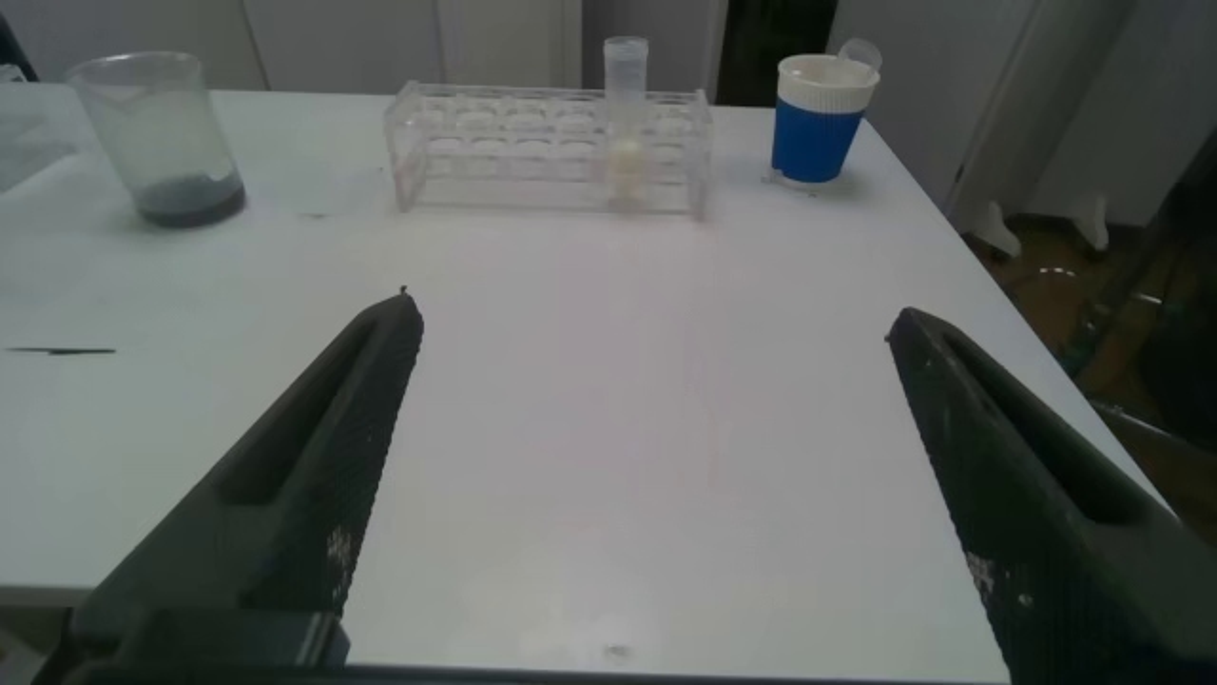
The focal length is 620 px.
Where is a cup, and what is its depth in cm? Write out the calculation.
Pixel: (826, 82)
Edge pixels: (821, 181), (830, 56)
Span in the image = √((830 − 821)² + (181 − 56)²) = 125 px
True span ≈ 10.1 cm
Distance from the camera = focal length × true span ÷ span in the image = 620 × 10.1 ÷ 125 = 50.1 cm
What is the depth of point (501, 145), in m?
0.49
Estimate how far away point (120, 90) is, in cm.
38.9
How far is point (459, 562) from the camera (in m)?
0.26
